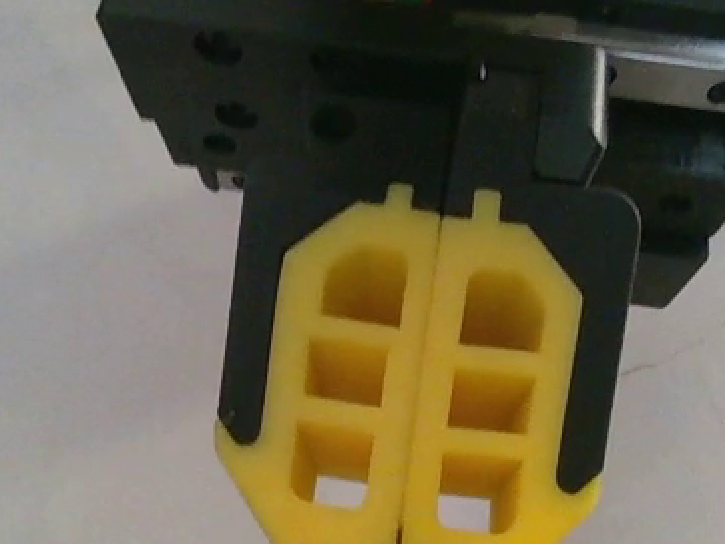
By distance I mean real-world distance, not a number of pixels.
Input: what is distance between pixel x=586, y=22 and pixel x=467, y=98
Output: Between pixel x=586, y=22 and pixel x=467, y=98, the distance is 24 millimeters.
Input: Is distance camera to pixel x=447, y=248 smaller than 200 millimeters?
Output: yes
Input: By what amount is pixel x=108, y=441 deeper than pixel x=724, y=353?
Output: The distance from the camera to pixel x=108, y=441 exceeds that to pixel x=724, y=353 by 49 millimeters.
